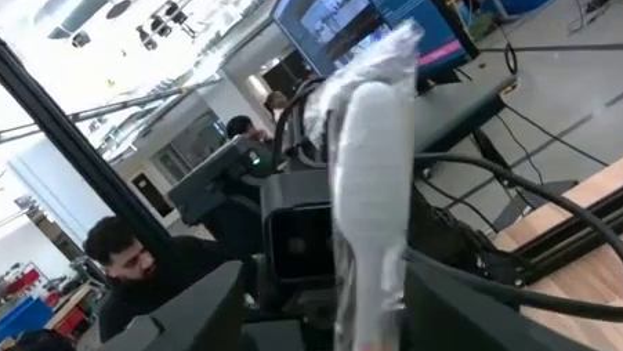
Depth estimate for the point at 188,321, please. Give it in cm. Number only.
7.1

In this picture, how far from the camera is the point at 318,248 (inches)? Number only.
8.5

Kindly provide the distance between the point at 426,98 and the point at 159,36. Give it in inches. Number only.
160.6

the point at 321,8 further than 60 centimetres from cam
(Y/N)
Y

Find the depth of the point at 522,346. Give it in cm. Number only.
6.5

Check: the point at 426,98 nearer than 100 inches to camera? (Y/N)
Y

